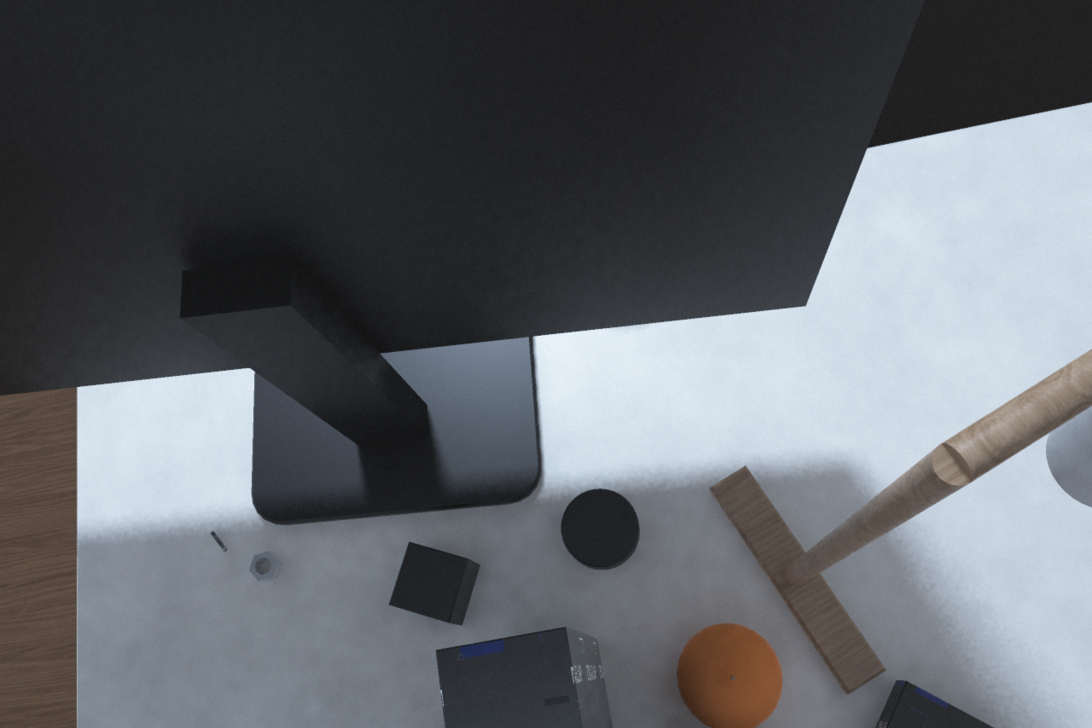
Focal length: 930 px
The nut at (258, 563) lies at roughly 68.7 centimeters from the camera.
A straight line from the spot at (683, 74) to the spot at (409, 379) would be 42.3 centimeters long.
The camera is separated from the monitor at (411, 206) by 41.4 centimeters.
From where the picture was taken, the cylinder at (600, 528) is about 64.8 centimeters away.
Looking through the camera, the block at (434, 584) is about 62.9 centimeters away.
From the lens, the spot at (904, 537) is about 64.3 centimeters away.
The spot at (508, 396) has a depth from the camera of 69.9 centimeters.
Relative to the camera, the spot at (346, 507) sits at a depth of 68.8 centimeters.
